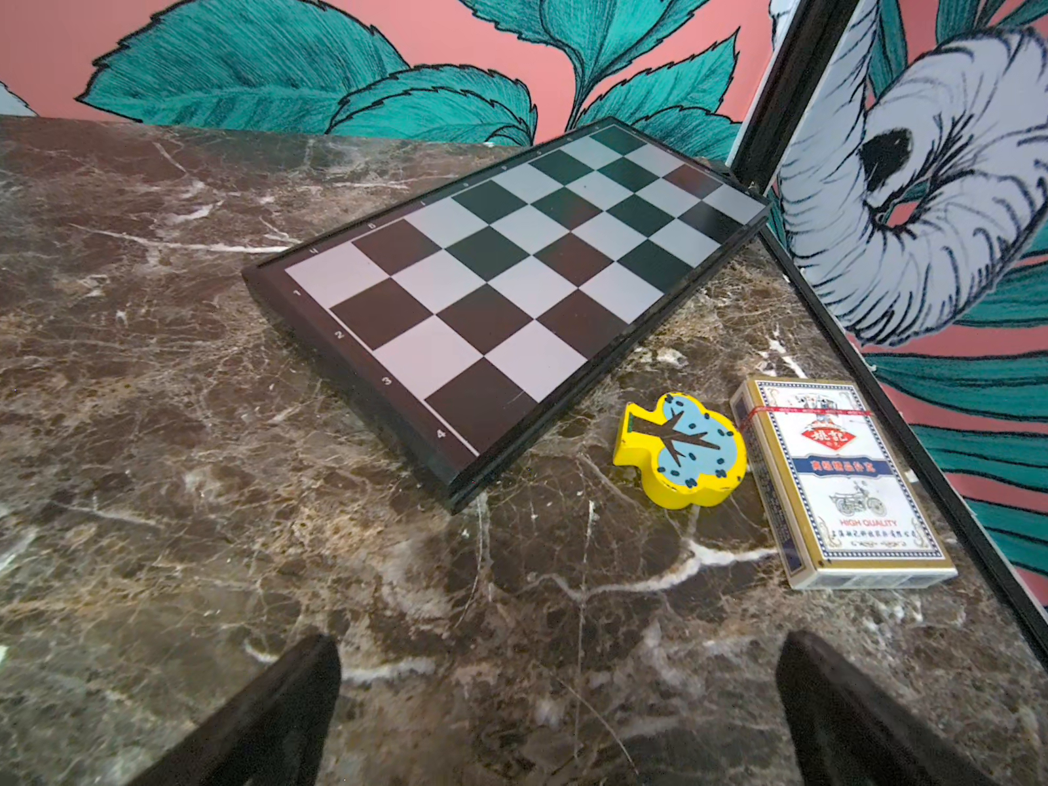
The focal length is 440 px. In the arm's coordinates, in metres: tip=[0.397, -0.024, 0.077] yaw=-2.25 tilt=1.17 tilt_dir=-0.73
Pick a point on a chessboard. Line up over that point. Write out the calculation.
Chessboard: at (521, 286)
Going straight down, the gripper lands at: (527, 705)
Gap right in the image ≈ -0.013 m
Gap up in the image ≈ 0.156 m
Image right, in the arm's axes = (cos(yaw), sin(yaw)) = (cos(-2.25), sin(-2.25)) = (-0.628, -0.778)
Image up, in the arm's axes = (-sin(yaw), cos(yaw)) = (0.778, -0.628)
Move = gap right × image right + gap up × image up = -0.013 × (-0.628, -0.778) + 0.156 × (0.778, -0.628) = (0.130, -0.088) m
Goal = tip + move = (0.397, -0.024) + (0.130, -0.088) = (0.527, -0.112) m
Distance to move = √(0.130² + (-0.088)²) = 0.157 m
Lined up to begin with (within 0.02 m)? 0.157 ≥ 0.02, so no
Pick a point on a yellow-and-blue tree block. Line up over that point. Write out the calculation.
Yellow-and-blue tree block: at (680, 449)
Going straight down, the gripper lands at: (527, 705)
Gap right in the image ≈ 0.061 m
Gap up in the image ≈ 0.087 m
Image right, in the arm's axes = (cos(yaw), sin(yaw)) = (cos(-2.25), sin(-2.25)) = (-0.628, -0.778)
Image up, in the arm's axes = (-sin(yaw), cos(yaw)) = (0.778, -0.628)
Move = gap right × image right + gap up × image up = 0.061 × (-0.628, -0.778) + 0.087 × (0.778, -0.628) = (0.029, -0.102) m
Goal = tip + move = (0.397, -0.024) + (0.029, -0.102) = (0.426, -0.126) m
Distance to move = √(0.029² + (-0.102)²) = 0.106 m
Lined up to begin with (within 0.02 m)? 0.106 ≥ 0.02, so no
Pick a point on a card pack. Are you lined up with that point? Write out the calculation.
Card pack: at (842, 475)
Going straight down, the gripper lands at: (527, 705)
Gap right in the image ≈ 0.131 m
Gap up in the image ≈ 0.079 m
Image right, in the arm's axes = (cos(yaw), sin(yaw)) = (cos(-2.25), sin(-2.25)) = (-0.628, -0.778)
Image up, in the arm's axes = (-sin(yaw), cos(yaw)) = (0.778, -0.628)
Move = gap right × image right + gap up × image up = 0.131 × (-0.628, -0.778) + 0.079 × (0.778, -0.628) = (-0.021, -0.152) m
Goal = tip + move = (0.397, -0.024) + (-0.021, -0.152) = (0.376, -0.176) m
Distance to move = √((-0.021)² + (-0.152)²) = 0.153 m
Lined up (within 0.02 m)? 0.153 ≥ 0.02, so no
